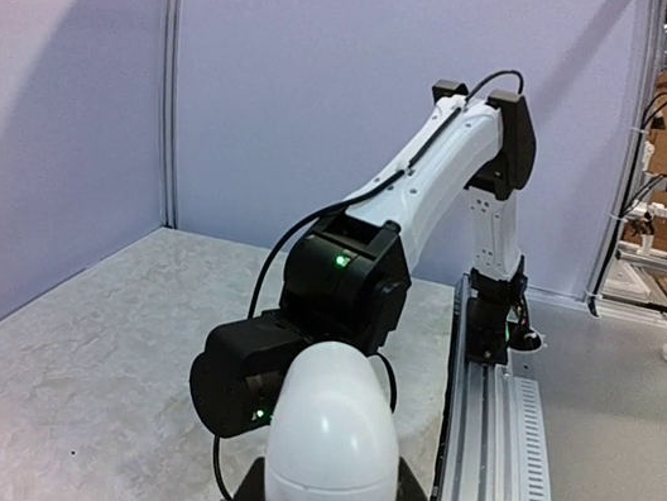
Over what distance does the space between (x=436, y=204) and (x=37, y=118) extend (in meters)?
0.684

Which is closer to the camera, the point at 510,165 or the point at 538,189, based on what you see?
the point at 510,165

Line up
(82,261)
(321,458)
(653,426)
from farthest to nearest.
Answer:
1. (82,261)
2. (653,426)
3. (321,458)

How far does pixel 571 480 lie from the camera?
0.407 m

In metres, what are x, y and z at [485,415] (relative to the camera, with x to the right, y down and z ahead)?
(0.200, 0.216, 0.513)

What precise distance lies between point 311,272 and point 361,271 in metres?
0.039

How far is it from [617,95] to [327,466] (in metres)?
0.888

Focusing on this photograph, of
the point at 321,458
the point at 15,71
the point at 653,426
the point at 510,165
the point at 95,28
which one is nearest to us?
the point at 321,458

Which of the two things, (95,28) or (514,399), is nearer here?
(514,399)

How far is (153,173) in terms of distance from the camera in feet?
3.191

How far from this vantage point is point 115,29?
72.4 centimetres

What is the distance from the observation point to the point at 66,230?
0.727 meters

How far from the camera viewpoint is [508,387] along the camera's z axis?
56.6cm

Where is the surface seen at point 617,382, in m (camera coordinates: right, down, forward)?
(0.465, 0.214, 0.577)

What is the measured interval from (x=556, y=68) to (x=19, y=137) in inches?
38.33

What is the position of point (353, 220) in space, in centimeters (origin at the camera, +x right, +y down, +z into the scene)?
(1.4, -2.2, 31.2)

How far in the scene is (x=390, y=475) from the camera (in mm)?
66

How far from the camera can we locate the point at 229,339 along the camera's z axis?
0.248 m

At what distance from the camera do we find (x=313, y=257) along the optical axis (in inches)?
11.70

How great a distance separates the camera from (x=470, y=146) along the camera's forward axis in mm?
352

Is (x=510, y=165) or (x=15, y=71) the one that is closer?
(x=510, y=165)

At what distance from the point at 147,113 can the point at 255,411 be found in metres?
0.866

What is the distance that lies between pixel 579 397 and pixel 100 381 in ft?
2.232
